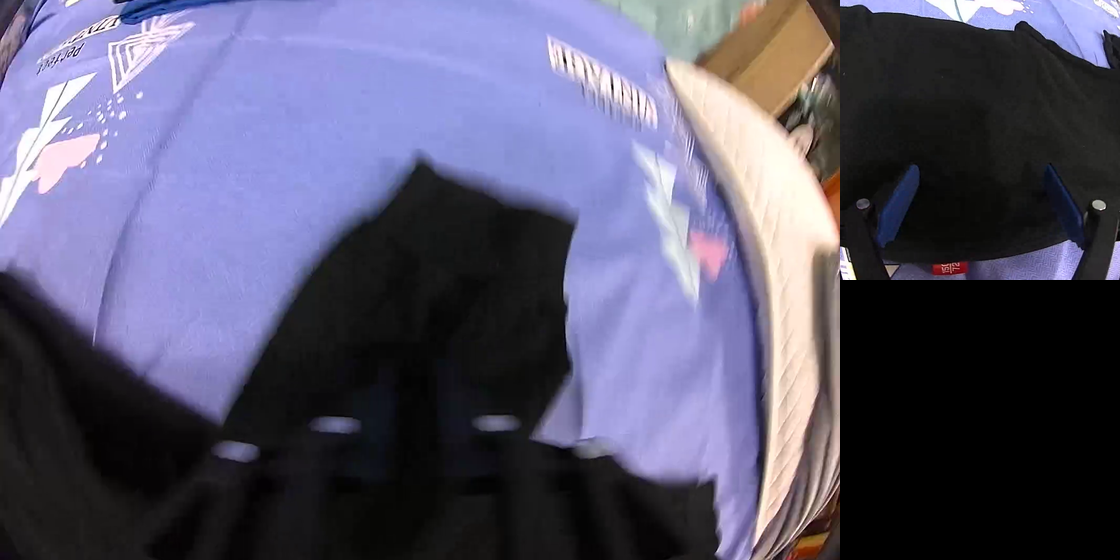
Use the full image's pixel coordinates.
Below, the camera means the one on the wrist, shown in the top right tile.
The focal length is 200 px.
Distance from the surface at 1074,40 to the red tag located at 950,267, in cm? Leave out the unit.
35.3
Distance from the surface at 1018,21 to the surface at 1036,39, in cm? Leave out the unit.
9.4
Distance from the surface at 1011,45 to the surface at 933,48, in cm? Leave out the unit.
7.3
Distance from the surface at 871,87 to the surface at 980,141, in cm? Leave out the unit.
8.5
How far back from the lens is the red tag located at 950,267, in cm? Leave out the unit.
10.1
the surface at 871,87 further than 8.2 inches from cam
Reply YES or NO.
NO.
